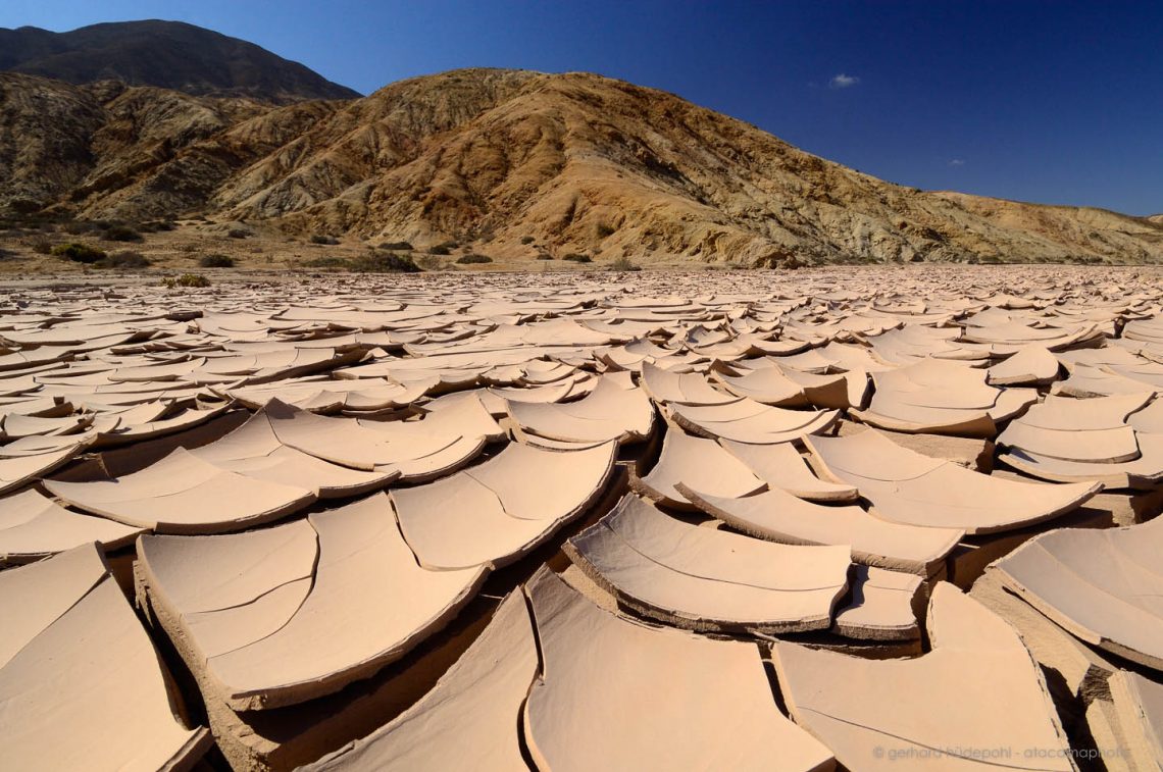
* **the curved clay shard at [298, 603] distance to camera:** 0.522 m.
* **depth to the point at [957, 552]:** 0.553 m.
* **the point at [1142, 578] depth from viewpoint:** 0.530 m.
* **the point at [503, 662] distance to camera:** 0.491 m.
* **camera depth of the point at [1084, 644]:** 0.496 m.
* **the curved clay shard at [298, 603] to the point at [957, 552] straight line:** 0.516 m.
